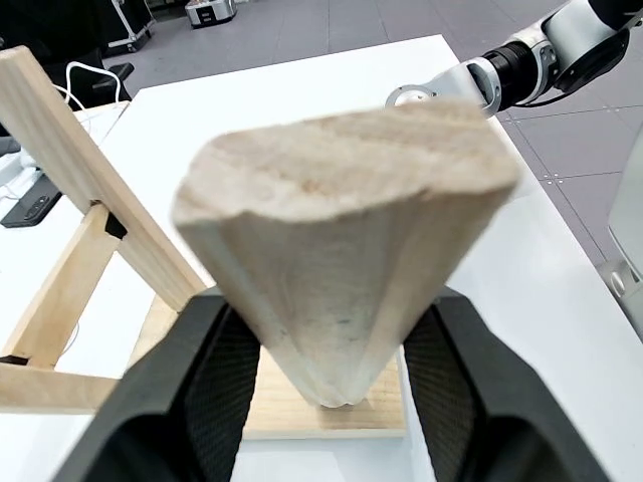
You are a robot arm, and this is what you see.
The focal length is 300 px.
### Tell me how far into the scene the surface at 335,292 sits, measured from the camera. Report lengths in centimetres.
6.1 cm

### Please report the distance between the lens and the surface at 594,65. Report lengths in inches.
12.1 in

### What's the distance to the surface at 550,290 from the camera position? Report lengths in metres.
0.274 m

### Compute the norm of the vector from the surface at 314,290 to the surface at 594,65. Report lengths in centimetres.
42.6 cm

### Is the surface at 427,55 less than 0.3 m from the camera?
no

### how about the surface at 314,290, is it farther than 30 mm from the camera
yes

